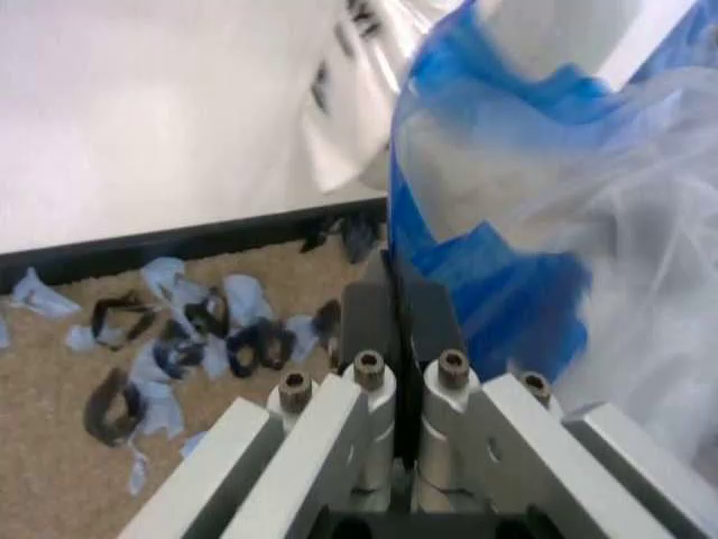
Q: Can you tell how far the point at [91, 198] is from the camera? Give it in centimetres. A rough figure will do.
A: Its depth is about 38 centimetres.
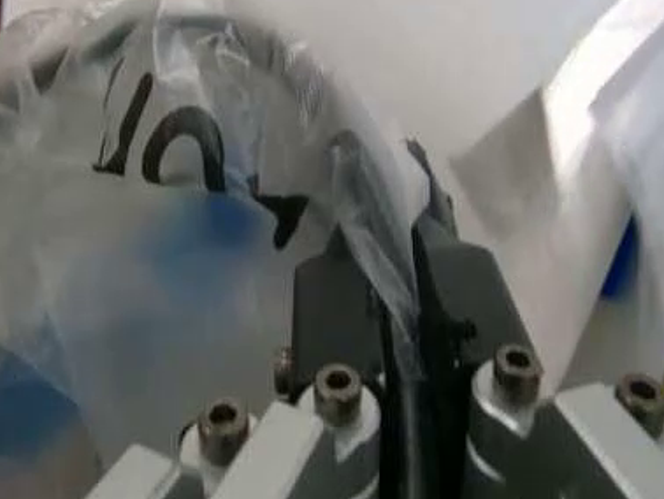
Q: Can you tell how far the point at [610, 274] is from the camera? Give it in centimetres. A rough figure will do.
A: Its depth is about 29 centimetres.
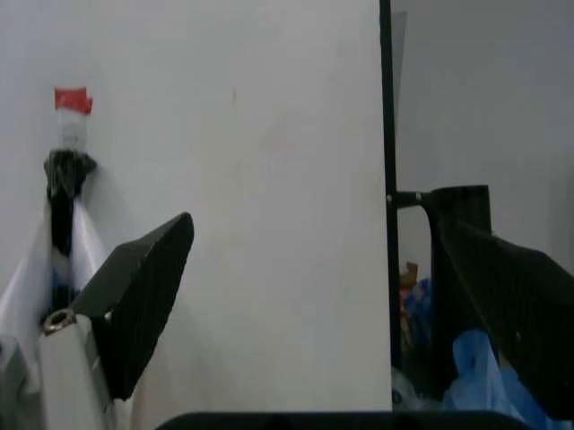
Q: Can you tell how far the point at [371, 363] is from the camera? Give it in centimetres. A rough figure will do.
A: Its depth is about 48 centimetres.
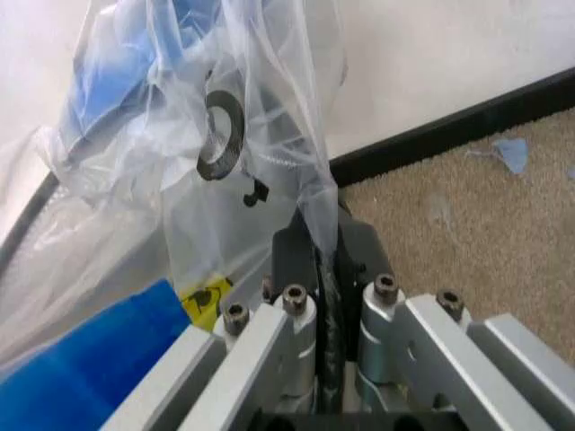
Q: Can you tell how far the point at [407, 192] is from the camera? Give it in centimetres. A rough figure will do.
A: Its depth is about 46 centimetres.
